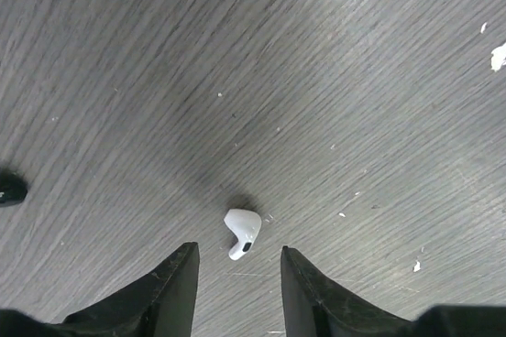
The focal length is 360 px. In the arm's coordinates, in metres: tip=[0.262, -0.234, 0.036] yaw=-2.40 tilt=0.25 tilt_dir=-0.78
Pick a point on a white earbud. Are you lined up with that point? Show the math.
White earbud: at (244, 222)
Going straight down, the gripper lands at: (238, 227)
Gap right in the image ≈ 0.002 m
Gap up in the image ≈ 0.002 m
Image right, in the arm's axes = (cos(yaw), sin(yaw)) = (cos(-2.40), sin(-2.40)) = (-0.737, -0.675)
Image up, in the arm's axes = (-sin(yaw), cos(yaw)) = (0.675, -0.737)
Move = gap right · image right + gap up · image up = 0.002 · (-0.737, -0.675) + 0.002 · (0.675, -0.737) = (0.000, -0.003) m
New position = tip + move = (0.262, -0.234) + (0.000, -0.003) = (0.262, -0.237) m
Distance to move = √(0.000² + (-0.003)²) = 0.003 m
Lined up (within 0.02 m)? 0.003 < 0.02, so yes
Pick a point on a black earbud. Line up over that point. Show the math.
Black earbud: at (1, 190)
Going straight down, the gripper lands at: (238, 227)
Gap right in the image ≈ -0.100 m
Gap up in the image ≈ 0.020 m
Image right, in the arm's axes = (cos(yaw), sin(yaw)) = (cos(-2.40), sin(-2.40)) = (-0.737, -0.675)
Image up, in the arm's axes = (-sin(yaw), cos(yaw)) = (0.675, -0.737)
Move = gap right · image right + gap up · image up = -0.100 · (-0.737, -0.675) + 0.020 · (0.675, -0.737) = (0.087, 0.053) m
New position = tip + move = (0.262, -0.234) + (0.087, 0.053) = (0.349, -0.181) m
Distance to move = √(0.087² + 0.053²) = 0.102 m
Lined up before the move (within 0.02 m)? 0.102 ≥ 0.02, so no
